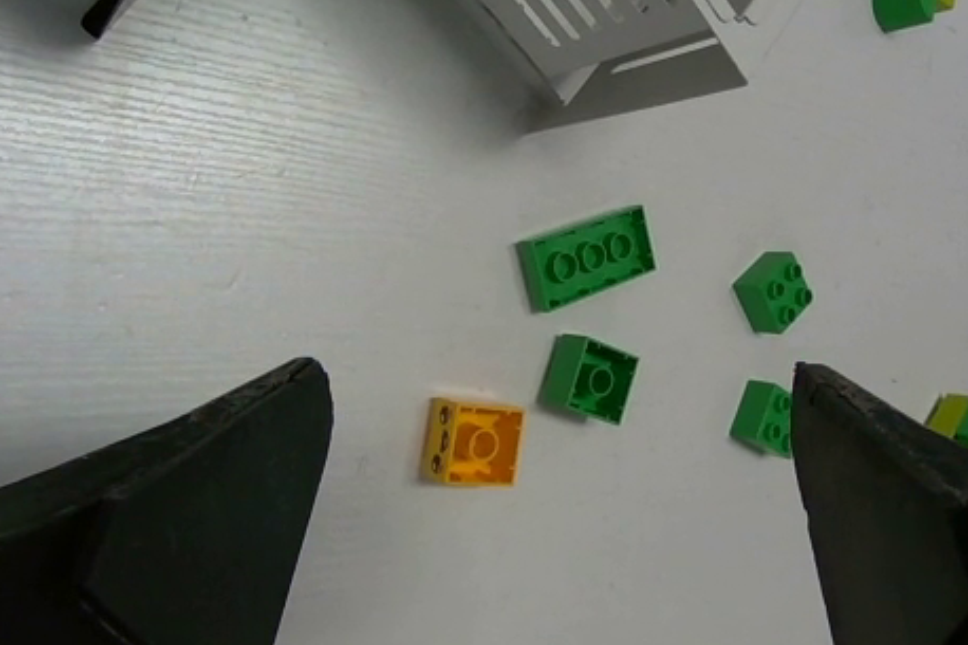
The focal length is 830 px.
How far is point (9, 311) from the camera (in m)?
0.251
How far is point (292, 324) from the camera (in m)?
0.303
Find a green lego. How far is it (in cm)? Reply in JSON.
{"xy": [571, 263], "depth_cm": 36.4}
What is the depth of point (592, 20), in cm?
28.8
